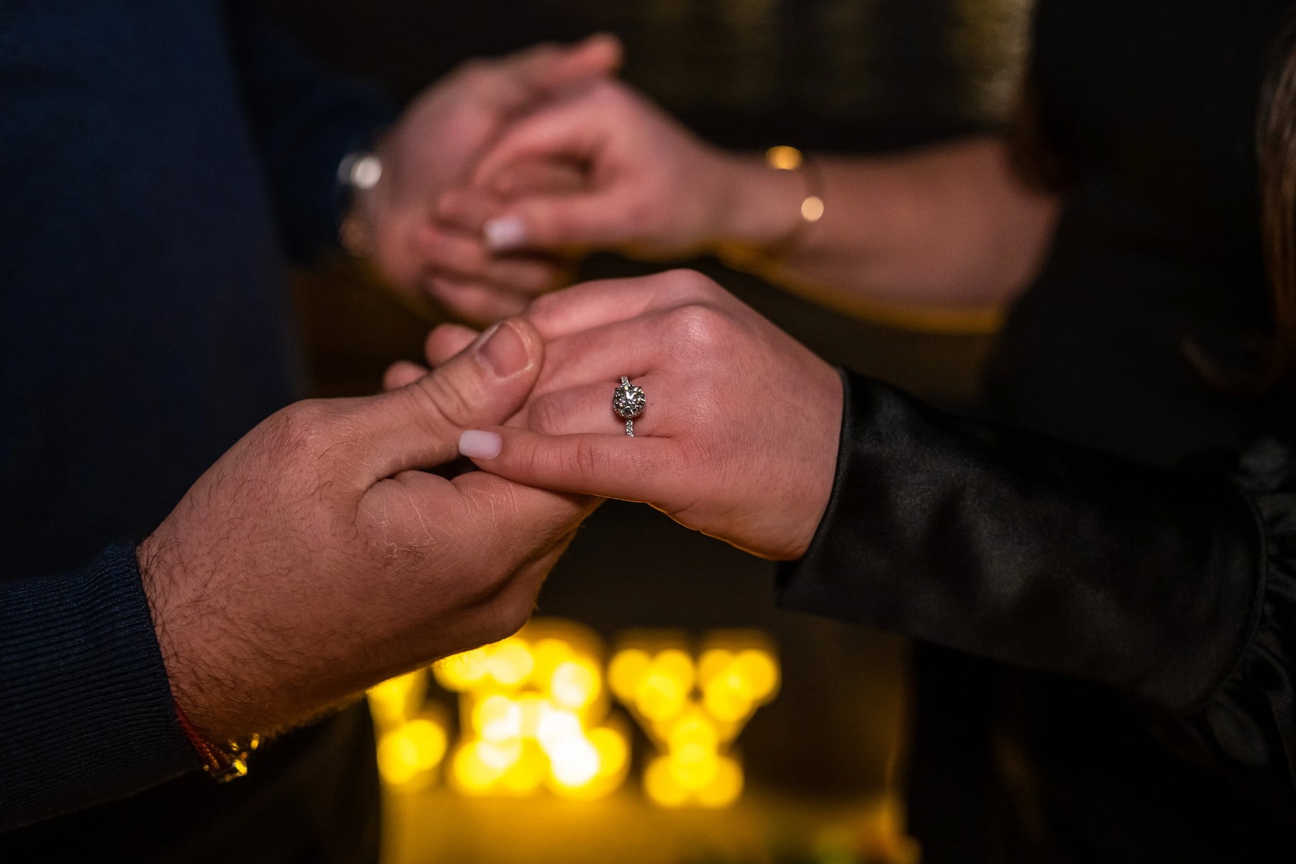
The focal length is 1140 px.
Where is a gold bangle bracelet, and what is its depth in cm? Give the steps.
Pixel: (806, 201)
Edges: (795, 248), (796, 147)
Size in the image = √((796 − 795)² + (248 − 147)²) = 101 px
True size ≈ 4.6 cm
Distance from the camera = focal length × true size ÷ size in the image = 1140 × 4.6 ÷ 101 = 51.9 cm
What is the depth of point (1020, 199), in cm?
52.5
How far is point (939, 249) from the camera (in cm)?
52.7
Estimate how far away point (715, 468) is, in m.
0.297
